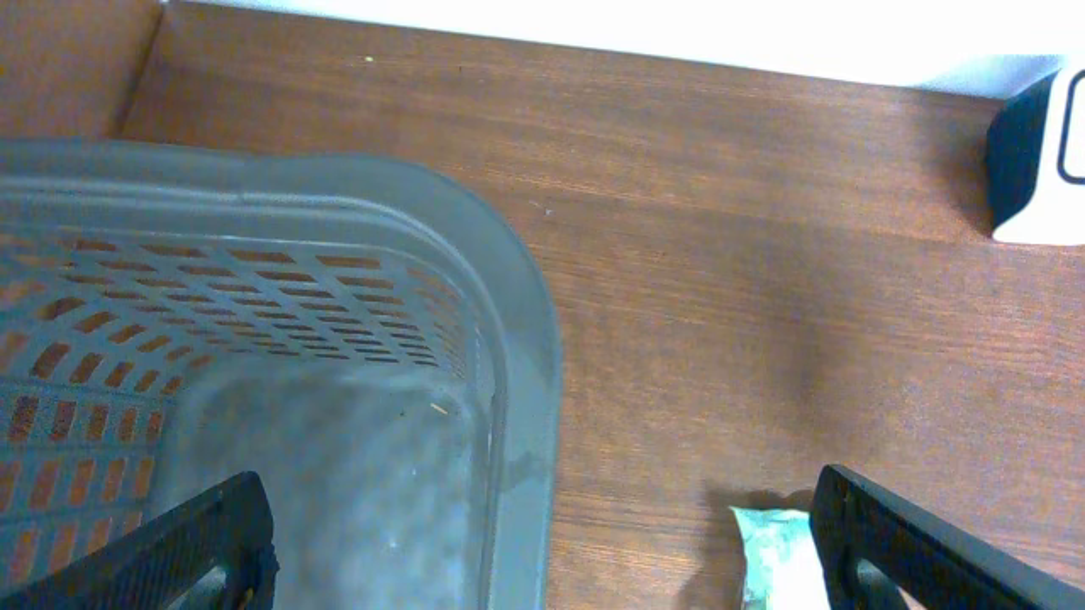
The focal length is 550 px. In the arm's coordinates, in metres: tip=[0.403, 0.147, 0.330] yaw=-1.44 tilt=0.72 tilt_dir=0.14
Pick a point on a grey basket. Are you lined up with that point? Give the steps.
Grey basket: at (280, 321)
Going straight down, the gripper lands at: (541, 484)
Error right in the image ~ -0.155 m
Error up in the image ~ 0.082 m
Image right, in the arm's axes = (cos(yaw), sin(yaw)) = (cos(-1.44), sin(-1.44)) = (0.130, -0.991)
Image up, in the arm's axes = (-sin(yaw), cos(yaw)) = (0.991, 0.130)
Move = error right * image right + error up * image up = -0.155 * (0.130, -0.991) + 0.082 * (0.991, 0.130) = (0.061, 0.164) m
New position = tip + move = (0.403, 0.147) + (0.061, 0.164) = (0.464, 0.311) m
Length of the move = sqrt(0.061**2 + 0.164**2) = 0.175 m
Lined up (within 0.02 m)? 0.175 >= 0.02, so no
